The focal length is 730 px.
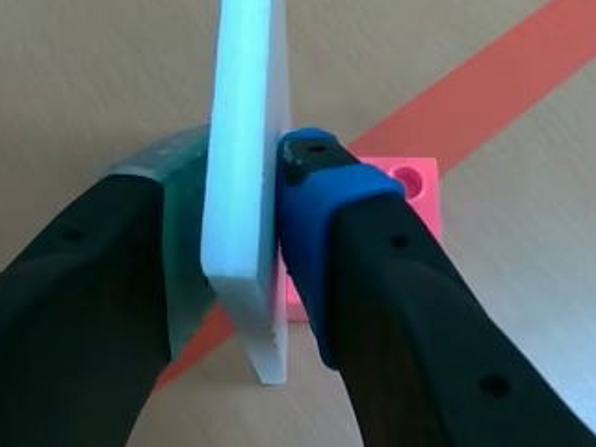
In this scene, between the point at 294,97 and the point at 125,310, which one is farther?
the point at 294,97

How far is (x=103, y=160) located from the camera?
178 millimetres

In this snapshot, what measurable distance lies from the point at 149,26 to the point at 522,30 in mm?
103

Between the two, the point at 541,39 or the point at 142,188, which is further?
the point at 541,39

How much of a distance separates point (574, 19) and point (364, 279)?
0.494 ft

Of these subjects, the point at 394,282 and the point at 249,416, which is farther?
the point at 249,416

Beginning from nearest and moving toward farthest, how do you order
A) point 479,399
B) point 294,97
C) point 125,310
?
point 479,399 → point 125,310 → point 294,97

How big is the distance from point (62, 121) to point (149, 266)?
0.312 ft

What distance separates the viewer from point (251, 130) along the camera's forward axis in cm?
8.3

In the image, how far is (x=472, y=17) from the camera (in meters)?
0.198

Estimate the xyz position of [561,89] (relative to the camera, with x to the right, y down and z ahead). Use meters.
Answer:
(0.072, -0.037, 0.194)

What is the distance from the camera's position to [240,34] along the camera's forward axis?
0.085m

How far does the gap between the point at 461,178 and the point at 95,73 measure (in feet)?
0.319

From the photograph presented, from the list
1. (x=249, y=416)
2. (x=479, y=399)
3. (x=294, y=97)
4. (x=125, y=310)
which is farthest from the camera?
(x=294, y=97)

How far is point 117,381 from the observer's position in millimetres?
95

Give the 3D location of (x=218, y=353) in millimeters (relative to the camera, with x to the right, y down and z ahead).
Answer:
(-18, 29, 167)

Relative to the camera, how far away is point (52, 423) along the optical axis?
0.080 meters

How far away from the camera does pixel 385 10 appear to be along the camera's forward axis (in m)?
0.196

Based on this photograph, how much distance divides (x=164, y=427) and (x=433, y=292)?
0.331ft

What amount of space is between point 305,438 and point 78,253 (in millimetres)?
93

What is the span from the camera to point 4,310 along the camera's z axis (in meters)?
0.074

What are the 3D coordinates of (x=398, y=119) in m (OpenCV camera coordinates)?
(0.026, -0.027, 0.187)

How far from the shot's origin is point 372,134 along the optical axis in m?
0.186
